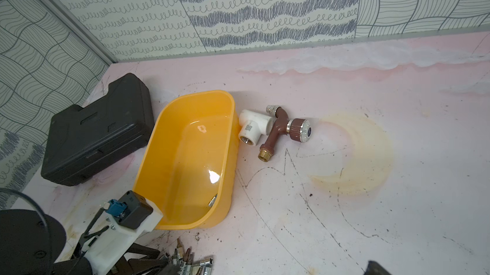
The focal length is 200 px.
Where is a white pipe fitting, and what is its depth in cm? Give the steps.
Location: (257, 123)
Edges: (240, 125), (269, 133)
Apparent span = sqrt((269 - 240)^2 + (133 - 125)^2) = 30 px
True span: about 5.5 cm
Distance from the camera = focal length * true span / apparent span = 200 * 5.5 / 30 = 36.7 cm
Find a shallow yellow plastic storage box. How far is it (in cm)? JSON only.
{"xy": [187, 168], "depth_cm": 39.7}
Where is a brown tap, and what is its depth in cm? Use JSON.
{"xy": [296, 127], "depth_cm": 33.7}
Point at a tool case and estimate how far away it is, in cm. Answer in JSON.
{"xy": [97, 133], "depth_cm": 41.4}
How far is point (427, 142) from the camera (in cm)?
30.9
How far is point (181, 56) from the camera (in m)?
0.604
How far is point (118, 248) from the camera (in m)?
0.230
